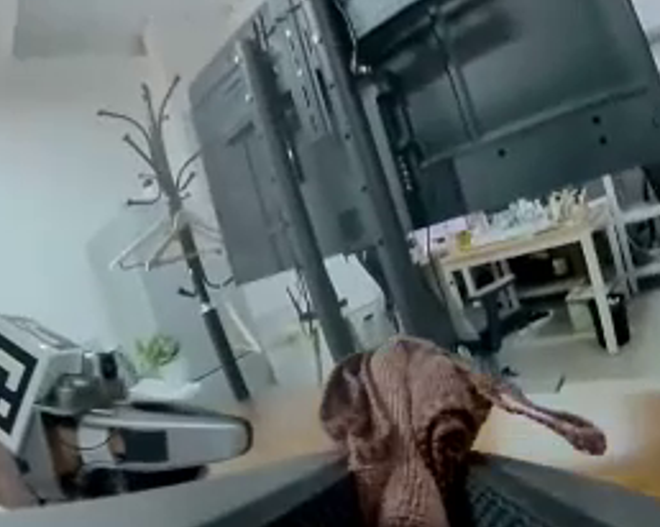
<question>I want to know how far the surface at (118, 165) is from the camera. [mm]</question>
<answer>2412mm</answer>
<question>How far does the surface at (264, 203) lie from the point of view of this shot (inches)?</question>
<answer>40.6in</answer>
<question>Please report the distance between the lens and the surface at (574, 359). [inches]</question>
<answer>74.0in</answer>
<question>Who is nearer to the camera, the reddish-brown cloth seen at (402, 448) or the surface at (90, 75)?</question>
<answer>The reddish-brown cloth seen at (402, 448)</answer>
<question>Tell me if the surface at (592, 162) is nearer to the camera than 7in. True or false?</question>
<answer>False</answer>
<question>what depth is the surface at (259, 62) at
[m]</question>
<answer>0.783m</answer>
